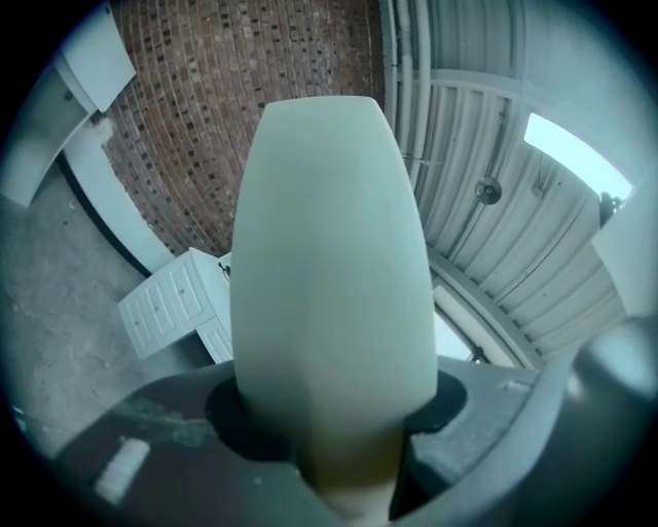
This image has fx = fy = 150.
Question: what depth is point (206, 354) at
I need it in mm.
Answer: Roughly 693 mm.

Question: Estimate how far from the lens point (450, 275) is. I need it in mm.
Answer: Roughly 1513 mm.

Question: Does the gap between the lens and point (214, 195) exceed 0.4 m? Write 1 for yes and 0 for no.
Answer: 1

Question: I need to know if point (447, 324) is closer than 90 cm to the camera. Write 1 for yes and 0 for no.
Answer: 0

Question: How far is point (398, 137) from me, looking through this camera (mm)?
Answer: Roughly 1092 mm.

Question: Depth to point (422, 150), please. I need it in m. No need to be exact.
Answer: Roughly 1.00 m.

